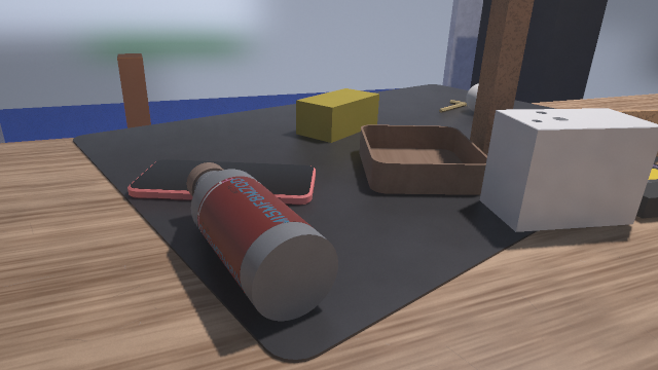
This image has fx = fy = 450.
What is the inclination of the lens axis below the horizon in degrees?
23
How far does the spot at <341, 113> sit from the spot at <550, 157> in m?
0.256
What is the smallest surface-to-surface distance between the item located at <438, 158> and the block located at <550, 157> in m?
0.011
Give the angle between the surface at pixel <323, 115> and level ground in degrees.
90
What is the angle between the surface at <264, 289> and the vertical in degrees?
0
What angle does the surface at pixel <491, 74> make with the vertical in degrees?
1
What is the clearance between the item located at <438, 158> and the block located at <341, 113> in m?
0.041
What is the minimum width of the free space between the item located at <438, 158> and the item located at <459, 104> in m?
0.181
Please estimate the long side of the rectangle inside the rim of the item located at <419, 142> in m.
0.116
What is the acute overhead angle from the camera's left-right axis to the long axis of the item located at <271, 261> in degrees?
58
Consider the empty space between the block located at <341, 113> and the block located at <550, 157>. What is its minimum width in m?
0.193
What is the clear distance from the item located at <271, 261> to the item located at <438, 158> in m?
0.113
